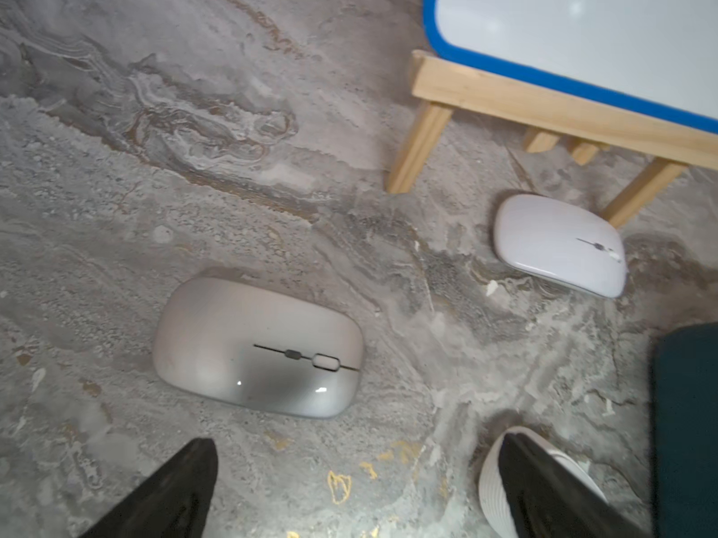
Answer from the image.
The surface at (307, 232) sits 0.19 m from the camera.
Looking at the surface at (483, 485) and the surface at (501, 138), the camera sits closer to the surface at (483, 485).
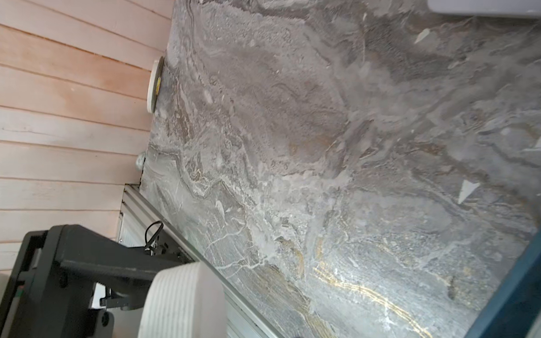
The surface at (148, 166) sits 0.65 m from the camera.
Looking at the surface at (476, 175) and the surface at (168, 196), the camera sits closer to the surface at (476, 175).
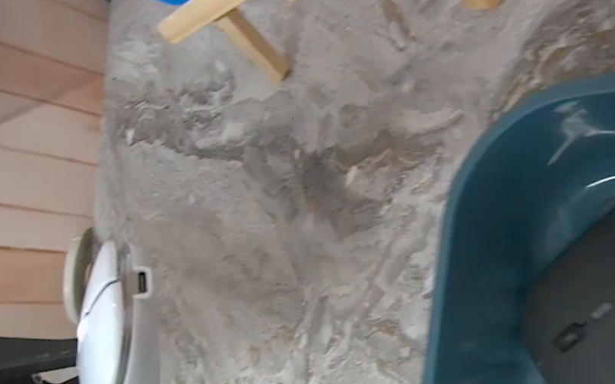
The surface at (498, 267) sits 0.21 m from the camera.
Looking at the surface at (559, 212) and the surface at (427, 272), the camera sits closer to the surface at (559, 212).
